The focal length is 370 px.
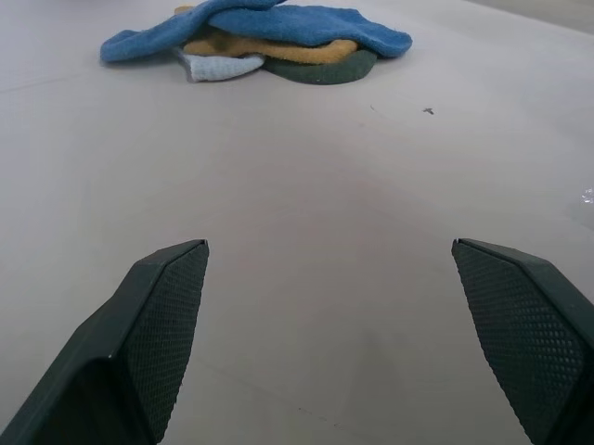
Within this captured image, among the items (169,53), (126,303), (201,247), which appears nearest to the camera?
(126,303)

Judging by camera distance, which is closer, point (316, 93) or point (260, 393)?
point (260, 393)

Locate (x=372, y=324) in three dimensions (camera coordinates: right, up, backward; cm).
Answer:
(2.6, -3.4, -12.4)

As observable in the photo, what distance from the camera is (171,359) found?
0.07 metres

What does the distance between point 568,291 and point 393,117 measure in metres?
0.18

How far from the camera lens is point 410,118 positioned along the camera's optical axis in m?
0.23

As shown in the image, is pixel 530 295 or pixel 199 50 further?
pixel 199 50

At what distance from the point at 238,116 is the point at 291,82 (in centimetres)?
5.9

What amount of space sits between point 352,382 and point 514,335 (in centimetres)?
5.3

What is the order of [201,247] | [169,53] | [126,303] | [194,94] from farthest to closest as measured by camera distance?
[169,53]
[194,94]
[201,247]
[126,303]

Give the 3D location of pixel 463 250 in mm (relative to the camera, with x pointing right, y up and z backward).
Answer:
(46, -7, -99)

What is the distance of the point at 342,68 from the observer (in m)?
0.27

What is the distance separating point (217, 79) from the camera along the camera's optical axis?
26.8 centimetres

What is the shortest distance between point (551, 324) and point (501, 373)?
21 millimetres

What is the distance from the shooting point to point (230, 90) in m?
0.26

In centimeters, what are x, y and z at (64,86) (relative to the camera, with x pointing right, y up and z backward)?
(-17.0, 10.1, -26.3)

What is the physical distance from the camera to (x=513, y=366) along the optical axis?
0.07m

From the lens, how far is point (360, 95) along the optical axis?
0.25 m

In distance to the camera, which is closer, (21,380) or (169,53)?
(21,380)

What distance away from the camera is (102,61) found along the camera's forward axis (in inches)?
11.47

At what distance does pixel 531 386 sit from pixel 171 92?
0.26m

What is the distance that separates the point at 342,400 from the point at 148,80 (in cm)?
25.7

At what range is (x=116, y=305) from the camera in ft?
0.21
